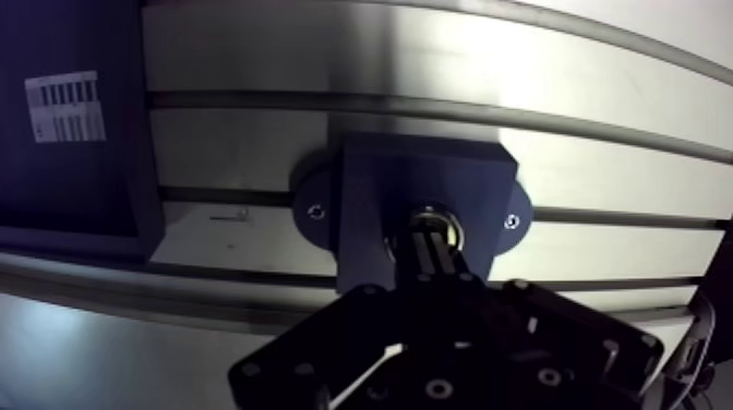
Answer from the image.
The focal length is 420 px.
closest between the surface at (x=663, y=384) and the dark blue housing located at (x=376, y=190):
The dark blue housing located at (x=376, y=190)
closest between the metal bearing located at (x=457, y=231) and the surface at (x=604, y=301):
The metal bearing located at (x=457, y=231)
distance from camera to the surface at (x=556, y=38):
16.3 cm
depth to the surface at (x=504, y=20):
16.1 cm
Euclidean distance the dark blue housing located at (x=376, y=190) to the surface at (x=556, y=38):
10.9 cm
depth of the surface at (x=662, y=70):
16.6 cm
